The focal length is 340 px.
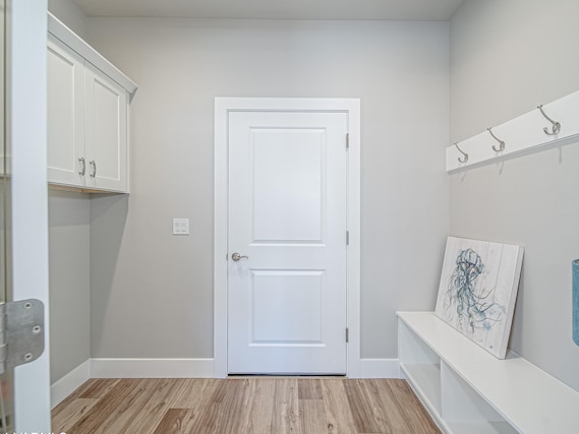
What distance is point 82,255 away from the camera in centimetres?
243

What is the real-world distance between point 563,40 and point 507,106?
414mm

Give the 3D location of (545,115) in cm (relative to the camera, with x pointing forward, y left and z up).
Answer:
(149, -114, 45)

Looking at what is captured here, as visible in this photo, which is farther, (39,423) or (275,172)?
(275,172)

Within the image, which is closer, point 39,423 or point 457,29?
point 39,423

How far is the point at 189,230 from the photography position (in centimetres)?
250

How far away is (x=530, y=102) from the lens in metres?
1.65

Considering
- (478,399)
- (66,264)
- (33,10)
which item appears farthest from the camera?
(66,264)

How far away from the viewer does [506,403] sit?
1353 millimetres

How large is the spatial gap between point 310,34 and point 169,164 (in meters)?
1.41

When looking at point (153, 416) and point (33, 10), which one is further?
point (153, 416)

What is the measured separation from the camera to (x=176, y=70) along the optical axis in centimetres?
249

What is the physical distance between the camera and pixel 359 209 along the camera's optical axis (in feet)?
8.12

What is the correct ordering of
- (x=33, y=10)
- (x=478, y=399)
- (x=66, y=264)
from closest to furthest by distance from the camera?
1. (x=33, y=10)
2. (x=478, y=399)
3. (x=66, y=264)

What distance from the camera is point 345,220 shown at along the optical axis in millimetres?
2494

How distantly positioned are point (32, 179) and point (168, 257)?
205cm

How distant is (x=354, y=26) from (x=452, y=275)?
191 cm

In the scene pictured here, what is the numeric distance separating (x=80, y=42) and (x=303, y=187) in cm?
158

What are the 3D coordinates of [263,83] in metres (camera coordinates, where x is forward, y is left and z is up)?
(2.49, 0.19, 0.98)

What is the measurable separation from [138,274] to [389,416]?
193cm

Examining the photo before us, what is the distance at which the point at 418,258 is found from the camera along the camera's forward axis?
249cm

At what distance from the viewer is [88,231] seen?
2.48m

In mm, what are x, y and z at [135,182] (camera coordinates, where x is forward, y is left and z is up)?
(2496, 1127, 254)
